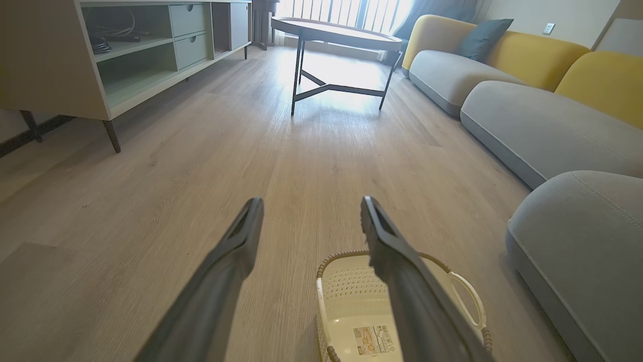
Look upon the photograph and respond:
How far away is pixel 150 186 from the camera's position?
85.2 centimetres

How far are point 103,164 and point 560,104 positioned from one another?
2.100 m

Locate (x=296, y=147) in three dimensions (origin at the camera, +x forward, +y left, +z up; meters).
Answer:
(1.191, 0.111, 0.124)

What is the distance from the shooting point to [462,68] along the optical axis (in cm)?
185.1

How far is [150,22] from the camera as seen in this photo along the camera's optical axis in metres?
1.133

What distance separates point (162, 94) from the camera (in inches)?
60.05

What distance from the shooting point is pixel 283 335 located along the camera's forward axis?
52.4 centimetres

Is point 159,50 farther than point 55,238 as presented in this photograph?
Yes

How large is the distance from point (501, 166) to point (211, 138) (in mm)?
1524

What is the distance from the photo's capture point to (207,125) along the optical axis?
1.261 m

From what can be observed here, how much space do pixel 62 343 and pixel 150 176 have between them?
0.558m

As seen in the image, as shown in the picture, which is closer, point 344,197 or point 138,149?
point 344,197

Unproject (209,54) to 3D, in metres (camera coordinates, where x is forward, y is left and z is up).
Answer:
(1.598, 0.720, 0.779)

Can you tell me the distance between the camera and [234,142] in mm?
1159

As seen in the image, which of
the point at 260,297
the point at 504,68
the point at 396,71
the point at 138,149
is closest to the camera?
the point at 260,297

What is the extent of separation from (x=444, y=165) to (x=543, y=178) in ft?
1.338

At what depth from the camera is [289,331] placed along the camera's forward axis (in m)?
0.533
